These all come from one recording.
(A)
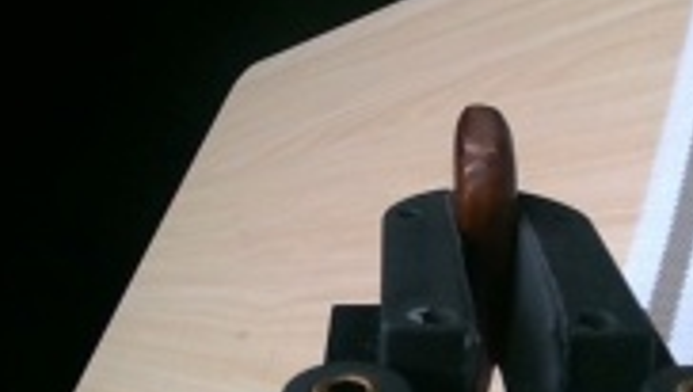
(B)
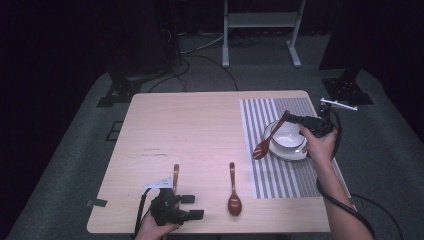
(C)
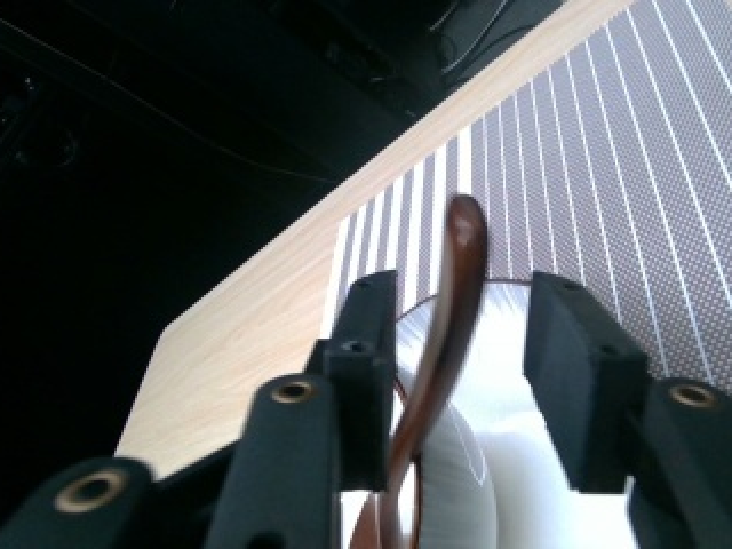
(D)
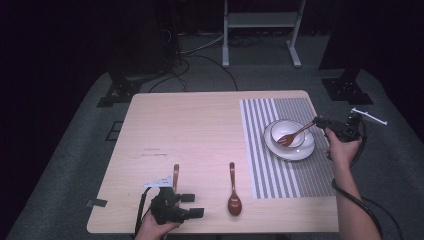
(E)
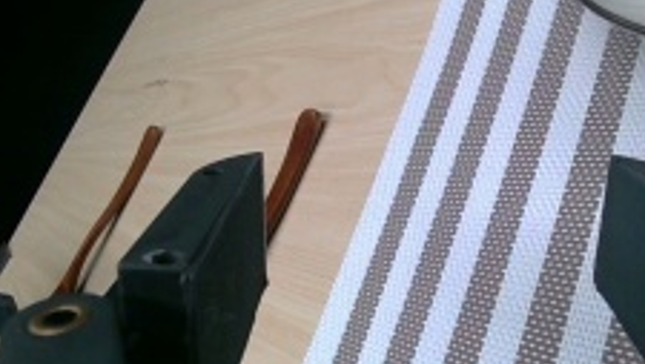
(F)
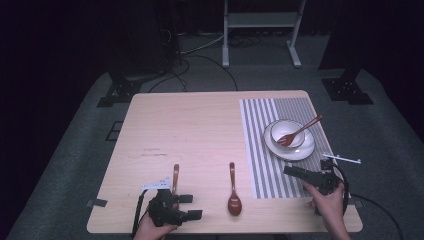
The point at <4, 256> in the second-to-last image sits 61 centimeters from the camera.
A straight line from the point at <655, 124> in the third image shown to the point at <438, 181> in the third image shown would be 15 centimeters long.
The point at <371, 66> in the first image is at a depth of 57 centimeters.
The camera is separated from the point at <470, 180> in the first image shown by 10 centimeters.
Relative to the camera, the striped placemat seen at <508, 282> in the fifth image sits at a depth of 17 centimeters.
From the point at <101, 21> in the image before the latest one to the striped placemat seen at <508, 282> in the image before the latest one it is 121 centimeters.
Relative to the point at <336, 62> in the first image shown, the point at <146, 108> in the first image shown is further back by 73 centimeters.
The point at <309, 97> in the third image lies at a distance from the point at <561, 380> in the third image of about 155 centimeters.
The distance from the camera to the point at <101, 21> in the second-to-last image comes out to 123 centimeters.
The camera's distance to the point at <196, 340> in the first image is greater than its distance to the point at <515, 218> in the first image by 45 centimeters.
